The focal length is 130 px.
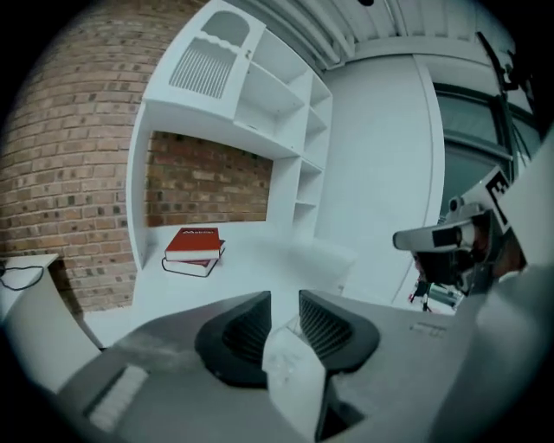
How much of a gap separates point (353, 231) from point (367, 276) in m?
0.406

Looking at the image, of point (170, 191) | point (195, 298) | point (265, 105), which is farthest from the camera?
point (265, 105)

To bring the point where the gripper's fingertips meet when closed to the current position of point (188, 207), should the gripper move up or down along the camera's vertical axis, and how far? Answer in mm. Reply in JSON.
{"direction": "up", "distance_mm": 138}

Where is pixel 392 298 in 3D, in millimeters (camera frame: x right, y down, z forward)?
(928, 619, 793)

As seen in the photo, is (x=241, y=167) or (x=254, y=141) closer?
(x=254, y=141)

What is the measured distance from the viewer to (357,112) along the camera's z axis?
85.2cm

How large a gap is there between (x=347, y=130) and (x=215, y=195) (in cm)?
120.8

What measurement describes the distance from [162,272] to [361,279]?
4.263ft

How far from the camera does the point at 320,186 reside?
0.887 m

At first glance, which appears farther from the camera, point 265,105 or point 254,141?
point 265,105

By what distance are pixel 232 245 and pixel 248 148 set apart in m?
0.516

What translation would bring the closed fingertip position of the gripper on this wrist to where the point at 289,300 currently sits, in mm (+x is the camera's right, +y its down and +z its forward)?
(18, 162, 223)

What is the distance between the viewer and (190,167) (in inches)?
21.63

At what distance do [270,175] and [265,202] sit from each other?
0.201 meters

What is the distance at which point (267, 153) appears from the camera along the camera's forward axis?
27.72 inches

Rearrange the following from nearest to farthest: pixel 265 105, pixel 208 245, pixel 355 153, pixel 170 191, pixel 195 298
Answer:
pixel 195 298
pixel 208 245
pixel 170 191
pixel 265 105
pixel 355 153

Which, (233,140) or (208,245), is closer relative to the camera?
(208,245)

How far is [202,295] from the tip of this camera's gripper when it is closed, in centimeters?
30.6

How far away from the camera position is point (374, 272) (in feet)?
2.964

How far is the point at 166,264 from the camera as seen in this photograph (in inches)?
12.47

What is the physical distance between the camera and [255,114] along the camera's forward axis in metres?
0.632

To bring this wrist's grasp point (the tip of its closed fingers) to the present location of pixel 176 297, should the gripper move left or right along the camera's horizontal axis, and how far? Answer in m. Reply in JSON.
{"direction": "left", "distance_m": 0.271}

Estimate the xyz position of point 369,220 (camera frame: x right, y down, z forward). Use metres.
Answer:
(0.709, -0.026, 0.926)

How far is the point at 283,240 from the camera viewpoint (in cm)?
79.3

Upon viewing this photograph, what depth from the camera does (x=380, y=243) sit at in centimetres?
87.4

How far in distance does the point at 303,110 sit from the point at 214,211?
77.6 cm

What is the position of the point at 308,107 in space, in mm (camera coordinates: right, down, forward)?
(163, -669, 600)
